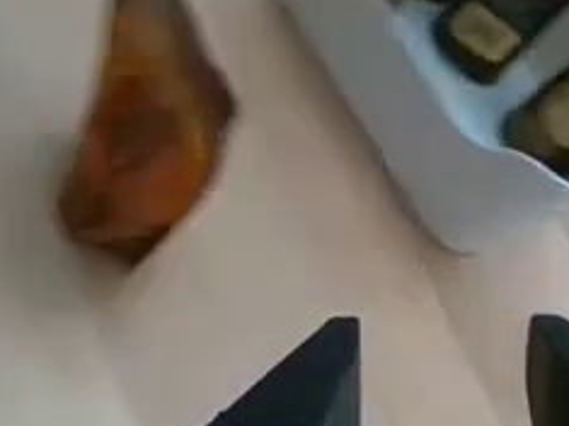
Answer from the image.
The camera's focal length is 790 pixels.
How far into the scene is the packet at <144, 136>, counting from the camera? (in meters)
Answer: 0.249 meters
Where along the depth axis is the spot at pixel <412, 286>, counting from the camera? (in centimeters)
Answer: 34.0 centimeters
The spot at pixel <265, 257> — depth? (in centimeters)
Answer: 32.1 centimeters
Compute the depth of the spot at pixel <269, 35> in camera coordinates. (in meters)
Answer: 0.376 meters
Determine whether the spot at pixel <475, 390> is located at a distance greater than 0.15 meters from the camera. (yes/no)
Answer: yes
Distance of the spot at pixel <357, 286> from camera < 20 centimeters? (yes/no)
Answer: no
